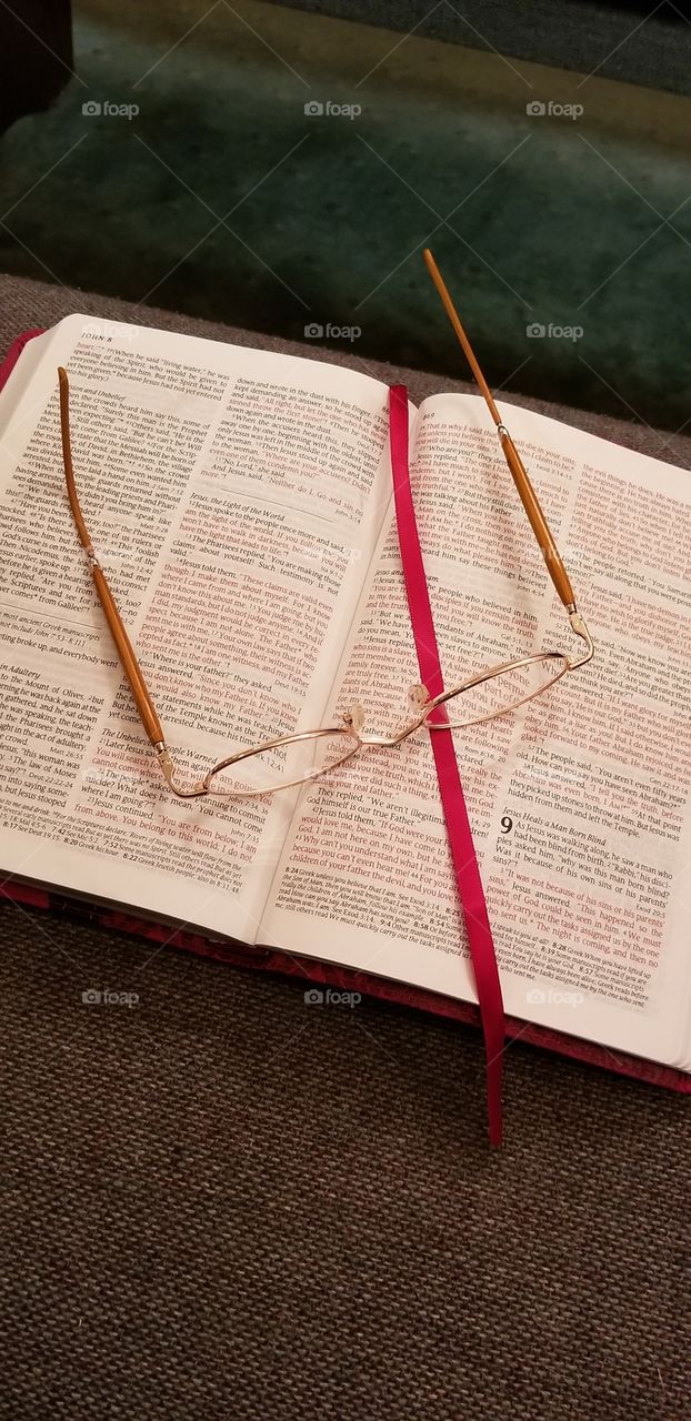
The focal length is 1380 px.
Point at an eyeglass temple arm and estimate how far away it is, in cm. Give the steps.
Pixel: (104, 588)
Opposite edges: (59, 370), (156, 745)
Size in pixels = √((156 - 59)² + (745 - 370)²) = 387 px
Actual size ≈ 11.6 cm
Depth = focal length × actual size / size in pixels = 1380 × 11.6 / 387 = 41.4 cm
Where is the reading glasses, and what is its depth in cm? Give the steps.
Pixel: (349, 729)
Opposite edges: (140, 716), (570, 588)
Size in pixels = √((570 - 140)² + (716 - 588)²) = 449 px
Actual size ≈ 13.4 cm
Depth = focal length × actual size / size in pixels = 1380 × 13.4 / 449 = 41.2 cm
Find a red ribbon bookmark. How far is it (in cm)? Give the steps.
Pixel: (446, 766)
Opposite edges: (394, 385), (497, 1141)
Size in pixels = √((497 - 394)² + (1141 - 385)²) = 763 px
Actual size ≈ 22.2 cm
Depth = focal length × actual size / size in pixels = 1380 × 22.2 / 763 = 40.2 cm
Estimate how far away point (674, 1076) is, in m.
0.399
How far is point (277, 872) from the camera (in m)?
0.401
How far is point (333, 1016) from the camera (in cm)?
40.4
